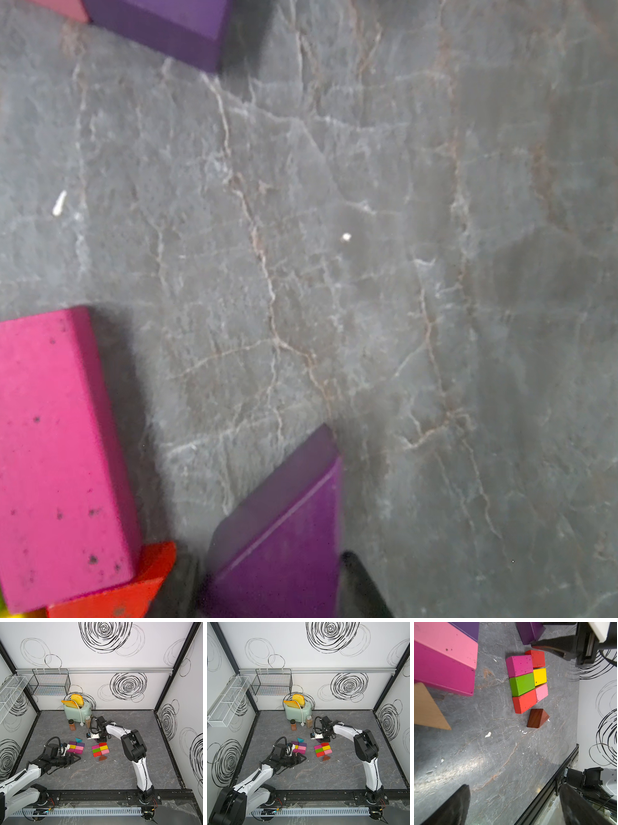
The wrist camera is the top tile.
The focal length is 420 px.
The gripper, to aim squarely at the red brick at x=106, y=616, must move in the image down.
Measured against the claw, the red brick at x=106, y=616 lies left.
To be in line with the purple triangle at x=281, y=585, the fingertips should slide 0.3 cm to the right.
